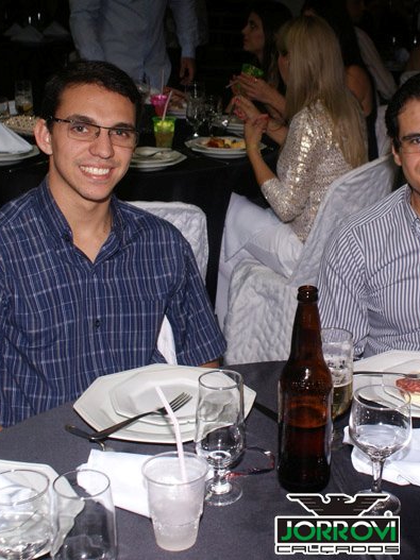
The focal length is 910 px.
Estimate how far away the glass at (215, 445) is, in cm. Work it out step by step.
Edges: (219, 368), (219, 506)
Real size ≈ 18.5 cm
Size in the image = 506 − 368 = 138 px
Distance from the camera = focal length × real size / size in the image = 910 × 18.5 / 138 = 122.0 cm
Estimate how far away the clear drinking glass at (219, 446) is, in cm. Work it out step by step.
Edges: (219, 369), (219, 506)
Real size ≈ 18.4 cm
Size in the image = 506 − 369 = 137 px
Distance from the camera = focal length × real size / size in the image = 910 × 18.4 / 137 = 122.2 cm
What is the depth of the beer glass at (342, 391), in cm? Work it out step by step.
Edges: (329, 328), (335, 440)
Real size ≈ 16.9 cm
Size in the image = √((335 − 329)² + (440 − 328)²) = 112 px
Distance from the camera = focal length × real size / size in the image = 910 × 16.9 / 112 = 137.3 cm
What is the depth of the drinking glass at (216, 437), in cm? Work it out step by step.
Edges: (219, 369), (219, 506)
Real size ≈ 18.4 cm
Size in the image = 506 − 369 = 137 px
Distance from the camera = focal length × real size / size in the image = 910 × 18.4 / 137 = 122.2 cm
